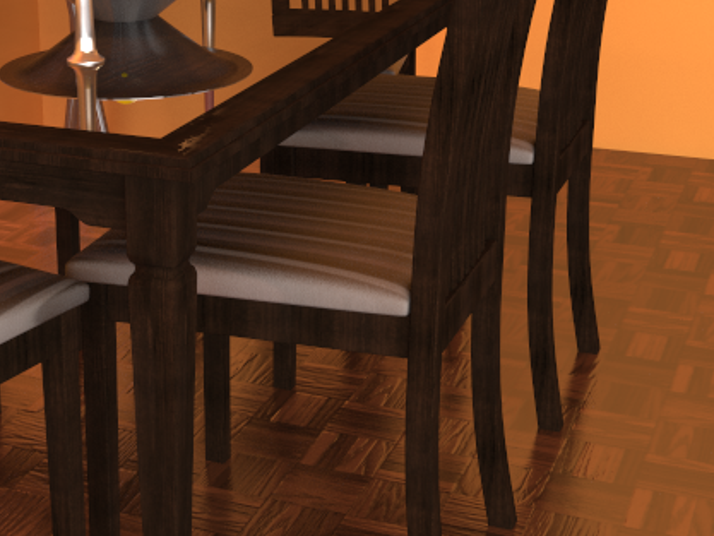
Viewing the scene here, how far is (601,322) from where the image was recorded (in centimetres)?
253

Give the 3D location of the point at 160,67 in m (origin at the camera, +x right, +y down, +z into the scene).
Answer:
(-0.22, -0.22, 1.67)

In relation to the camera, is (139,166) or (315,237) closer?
(139,166)

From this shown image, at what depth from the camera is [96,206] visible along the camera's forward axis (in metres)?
1.43

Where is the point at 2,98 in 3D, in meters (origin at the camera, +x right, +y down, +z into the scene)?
(-0.36, -0.17, 1.53)

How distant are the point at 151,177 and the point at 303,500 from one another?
2.34 feet

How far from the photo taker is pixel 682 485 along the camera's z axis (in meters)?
2.02

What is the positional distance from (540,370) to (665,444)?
19cm

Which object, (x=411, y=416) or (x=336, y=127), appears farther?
(x=336, y=127)

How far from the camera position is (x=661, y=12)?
3378mm

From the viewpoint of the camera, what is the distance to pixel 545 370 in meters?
2.13

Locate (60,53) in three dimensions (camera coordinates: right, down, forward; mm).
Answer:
(-344, -249, 1735)

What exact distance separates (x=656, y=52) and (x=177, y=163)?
2.25m

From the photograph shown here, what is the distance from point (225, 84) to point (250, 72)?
62 millimetres

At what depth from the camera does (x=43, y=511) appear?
6.20 ft

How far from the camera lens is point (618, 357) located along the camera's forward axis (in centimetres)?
240

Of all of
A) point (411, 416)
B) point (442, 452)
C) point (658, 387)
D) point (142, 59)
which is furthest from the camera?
point (658, 387)

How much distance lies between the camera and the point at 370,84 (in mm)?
2288

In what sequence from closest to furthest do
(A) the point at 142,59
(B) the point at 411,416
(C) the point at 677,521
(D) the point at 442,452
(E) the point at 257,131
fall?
(E) the point at 257,131, (B) the point at 411,416, (A) the point at 142,59, (C) the point at 677,521, (D) the point at 442,452

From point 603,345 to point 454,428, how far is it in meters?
0.40

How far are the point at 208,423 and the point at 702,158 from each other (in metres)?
1.79

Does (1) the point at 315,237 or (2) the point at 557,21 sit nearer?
(1) the point at 315,237

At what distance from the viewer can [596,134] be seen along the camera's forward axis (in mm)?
3510
